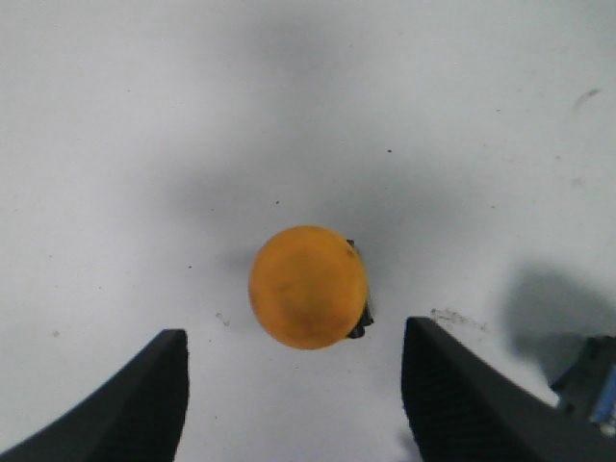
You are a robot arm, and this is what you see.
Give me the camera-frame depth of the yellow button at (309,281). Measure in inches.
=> About 5.7 inches.
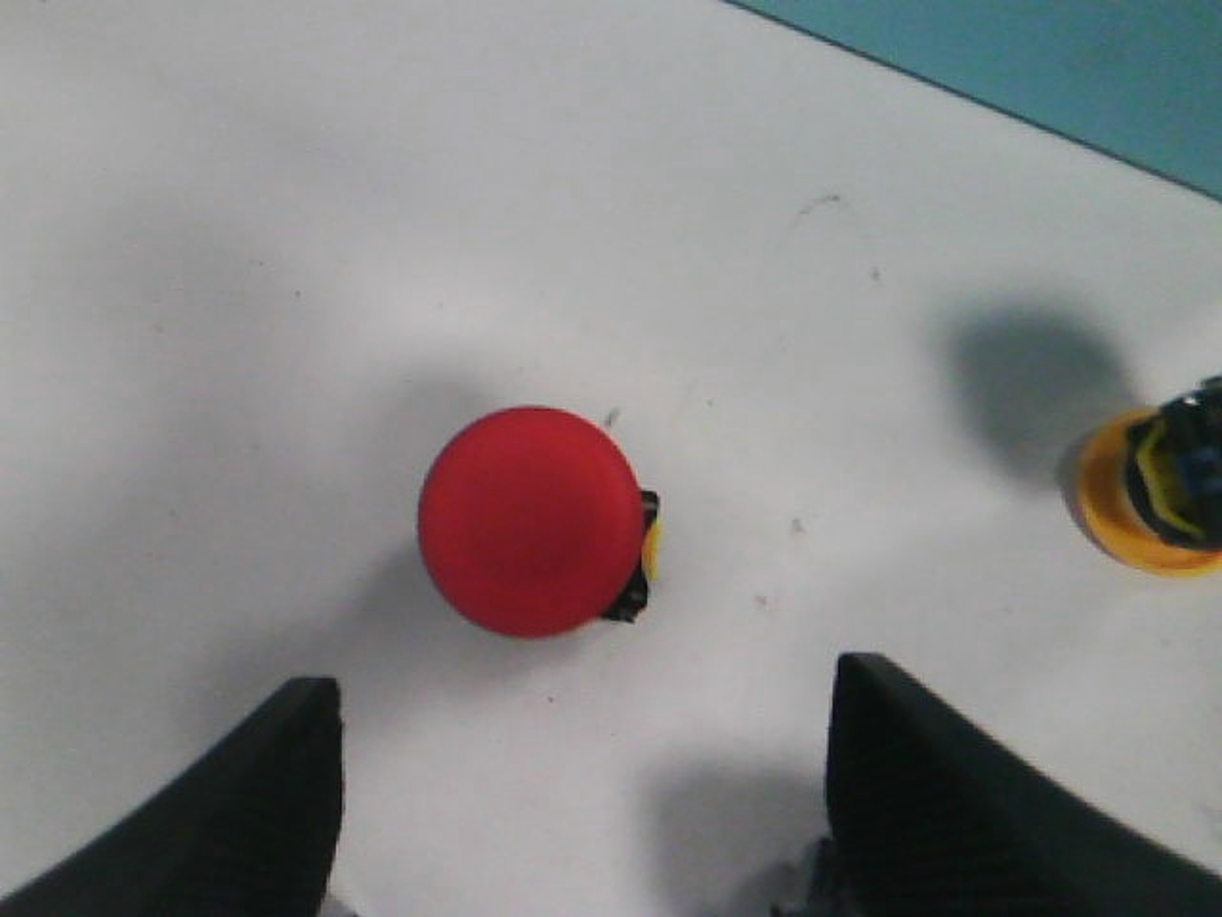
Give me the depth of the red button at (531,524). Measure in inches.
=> About 6.1 inches.
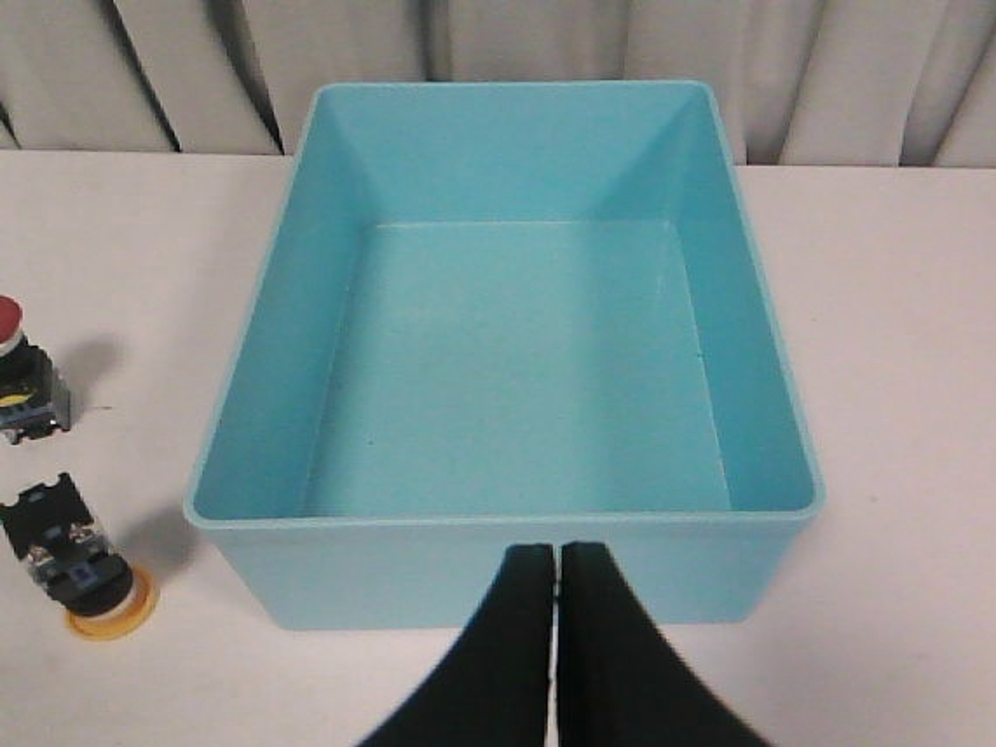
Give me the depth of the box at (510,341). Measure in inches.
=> About 20.1 inches.
